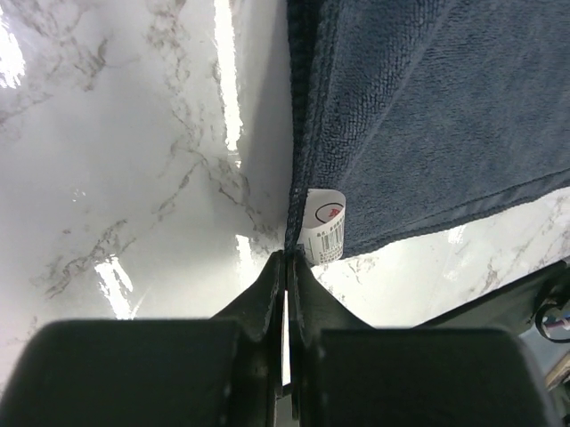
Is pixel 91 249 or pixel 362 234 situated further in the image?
pixel 362 234

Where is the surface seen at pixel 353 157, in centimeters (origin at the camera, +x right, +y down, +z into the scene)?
(2.6, -2.4, 14.6)

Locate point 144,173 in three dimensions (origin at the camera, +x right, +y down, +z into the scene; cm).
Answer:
(-4.8, -1.4, 11.6)

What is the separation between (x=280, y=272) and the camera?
0.114 metres

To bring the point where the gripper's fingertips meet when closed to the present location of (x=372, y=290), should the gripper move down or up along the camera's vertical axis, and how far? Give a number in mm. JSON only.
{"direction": "down", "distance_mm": 29}

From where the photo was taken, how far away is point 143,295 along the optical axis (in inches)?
5.66

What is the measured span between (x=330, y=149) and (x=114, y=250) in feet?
0.297

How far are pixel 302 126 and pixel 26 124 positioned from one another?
0.085 m

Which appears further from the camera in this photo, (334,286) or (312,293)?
(334,286)

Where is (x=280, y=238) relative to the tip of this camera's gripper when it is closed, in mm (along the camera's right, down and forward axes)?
(-3, -8, 11)

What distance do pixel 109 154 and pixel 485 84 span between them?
0.158 metres

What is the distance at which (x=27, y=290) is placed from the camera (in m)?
0.120

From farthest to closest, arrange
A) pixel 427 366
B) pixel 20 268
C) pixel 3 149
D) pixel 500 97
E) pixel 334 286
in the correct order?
pixel 334 286
pixel 500 97
pixel 20 268
pixel 3 149
pixel 427 366

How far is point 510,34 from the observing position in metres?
0.146

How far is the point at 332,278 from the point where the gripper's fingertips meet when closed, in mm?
56

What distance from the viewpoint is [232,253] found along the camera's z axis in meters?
0.152

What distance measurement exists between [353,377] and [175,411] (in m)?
0.016

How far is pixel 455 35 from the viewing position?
0.443ft

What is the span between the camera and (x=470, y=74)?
0.491 ft

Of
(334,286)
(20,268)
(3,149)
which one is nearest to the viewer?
(3,149)

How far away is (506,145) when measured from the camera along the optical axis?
18.8 cm

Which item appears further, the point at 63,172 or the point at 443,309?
the point at 443,309

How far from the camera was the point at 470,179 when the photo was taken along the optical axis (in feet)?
0.627

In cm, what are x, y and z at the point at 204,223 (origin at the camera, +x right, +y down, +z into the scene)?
(-3.4, 0.3, 13.7)

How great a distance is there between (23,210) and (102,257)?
30 millimetres

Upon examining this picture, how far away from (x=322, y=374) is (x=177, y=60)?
98 mm

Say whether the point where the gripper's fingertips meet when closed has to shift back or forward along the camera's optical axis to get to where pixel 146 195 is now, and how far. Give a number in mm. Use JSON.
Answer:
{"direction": "back", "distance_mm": 29}
